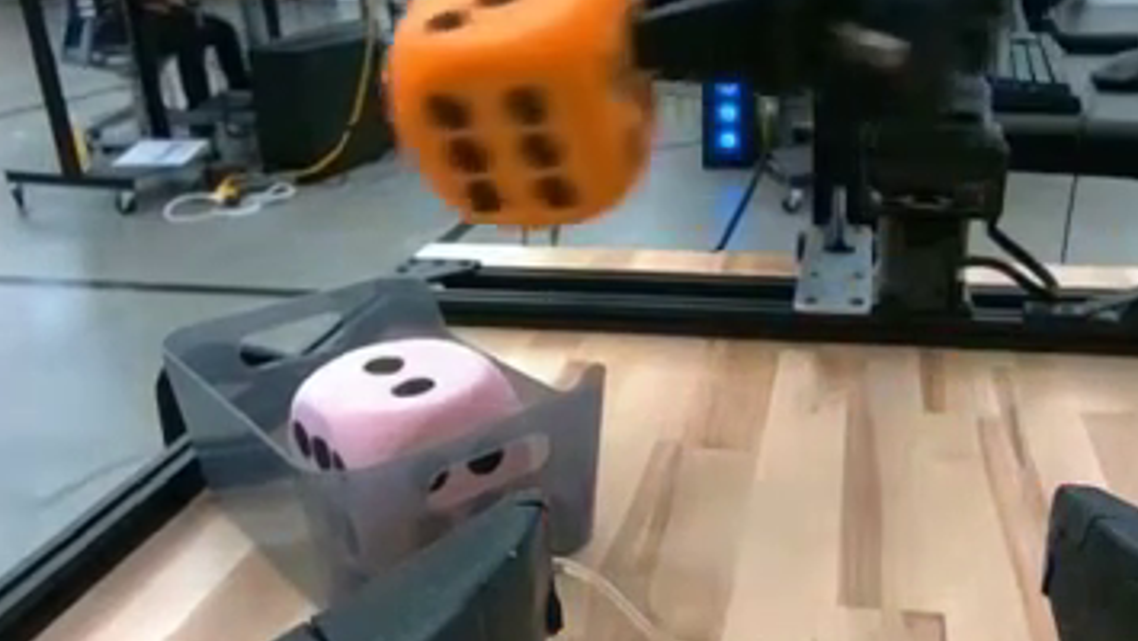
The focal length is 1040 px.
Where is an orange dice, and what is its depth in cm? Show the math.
Position in the image: (520, 88)
Edge pixels: (396, 122), (636, 65)
Apparent size = sqrt((636 - 396)**2 + (122 - 65)**2) = 247 px
Physical size ~ 8.8 cm
Depth = focal length * physical size / apparent size = 1040 * 8.8 / 247 = 37.1 cm
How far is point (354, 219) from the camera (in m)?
3.781
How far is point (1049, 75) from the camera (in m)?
1.167
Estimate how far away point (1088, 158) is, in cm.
104.9
